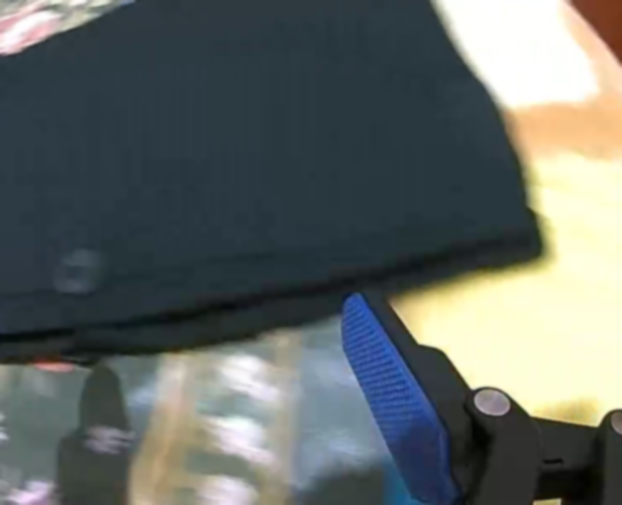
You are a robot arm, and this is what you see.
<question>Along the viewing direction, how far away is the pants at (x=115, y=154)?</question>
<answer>The depth is 171 mm.</answer>
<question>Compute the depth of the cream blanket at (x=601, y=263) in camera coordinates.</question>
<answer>About 153 mm.</answer>
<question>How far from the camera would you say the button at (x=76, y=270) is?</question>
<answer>150 mm.</answer>
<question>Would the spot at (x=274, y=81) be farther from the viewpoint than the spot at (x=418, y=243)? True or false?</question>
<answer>true</answer>
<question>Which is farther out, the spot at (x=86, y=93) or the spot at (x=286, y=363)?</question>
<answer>The more distant is the spot at (x=86, y=93).</answer>
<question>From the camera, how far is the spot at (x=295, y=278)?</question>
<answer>148 mm, roughly.</answer>
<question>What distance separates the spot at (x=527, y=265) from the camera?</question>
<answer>Roughly 153 mm from the viewpoint.</answer>
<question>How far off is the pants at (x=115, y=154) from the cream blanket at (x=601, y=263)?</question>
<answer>About 173 mm apart.</answer>
